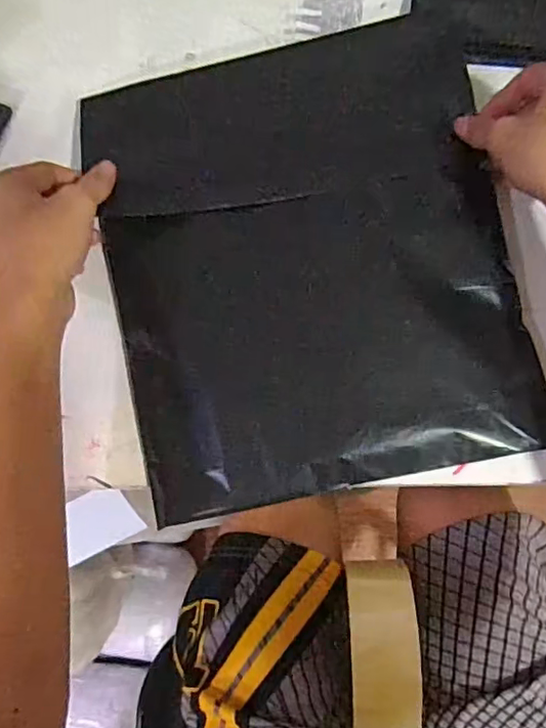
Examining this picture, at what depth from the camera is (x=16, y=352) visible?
329mm

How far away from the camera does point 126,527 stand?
2.416 ft

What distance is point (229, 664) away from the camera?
424mm

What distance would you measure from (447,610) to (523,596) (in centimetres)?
5.9

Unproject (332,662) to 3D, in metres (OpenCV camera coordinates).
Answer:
(0.046, 0.233, 0.431)

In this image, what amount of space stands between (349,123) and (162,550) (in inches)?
32.84

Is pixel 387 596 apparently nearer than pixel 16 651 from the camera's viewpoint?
No

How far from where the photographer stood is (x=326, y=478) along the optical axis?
379 mm

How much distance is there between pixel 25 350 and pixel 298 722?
315 mm

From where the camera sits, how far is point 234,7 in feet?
1.616

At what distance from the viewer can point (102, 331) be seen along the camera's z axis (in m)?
0.427

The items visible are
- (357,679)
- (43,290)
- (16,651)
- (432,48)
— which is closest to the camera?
(16,651)

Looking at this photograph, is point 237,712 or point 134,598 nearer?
point 237,712

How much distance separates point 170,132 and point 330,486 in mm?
265

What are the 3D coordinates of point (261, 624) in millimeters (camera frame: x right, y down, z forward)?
(-8, 200, 432)

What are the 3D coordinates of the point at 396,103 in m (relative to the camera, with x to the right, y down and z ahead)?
(0.088, -0.179, 0.432)

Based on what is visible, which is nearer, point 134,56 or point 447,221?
point 447,221

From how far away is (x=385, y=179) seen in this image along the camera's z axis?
41.8 cm

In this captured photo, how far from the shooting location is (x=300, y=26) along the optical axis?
482 mm

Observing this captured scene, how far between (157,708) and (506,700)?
286mm

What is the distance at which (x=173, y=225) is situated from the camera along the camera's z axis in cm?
40.2

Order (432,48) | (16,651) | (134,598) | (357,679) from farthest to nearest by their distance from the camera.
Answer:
(134,598) → (432,48) → (357,679) → (16,651)

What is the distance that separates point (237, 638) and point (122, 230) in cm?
30.8
